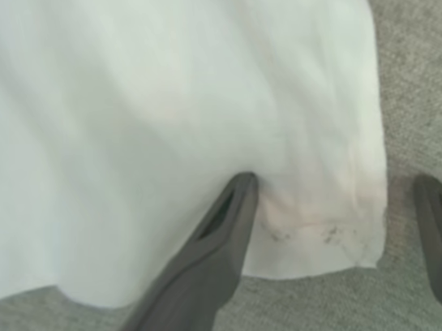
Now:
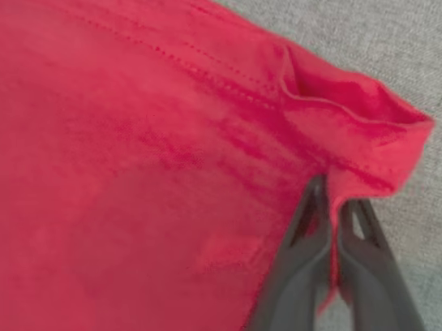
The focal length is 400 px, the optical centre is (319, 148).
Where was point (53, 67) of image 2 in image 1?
out of view
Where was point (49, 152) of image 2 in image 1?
out of view
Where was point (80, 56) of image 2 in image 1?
out of view
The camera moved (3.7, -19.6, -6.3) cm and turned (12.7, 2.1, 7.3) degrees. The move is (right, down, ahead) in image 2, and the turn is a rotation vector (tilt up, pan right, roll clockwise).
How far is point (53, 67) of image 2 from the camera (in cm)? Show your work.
Same point in image 1: out of view, so can't triangulate
Estimated depth ≈ 11.7 cm
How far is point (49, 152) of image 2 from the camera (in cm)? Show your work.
Same point in image 1: out of view, so can't triangulate
Estimated depth ≈ 11.6 cm
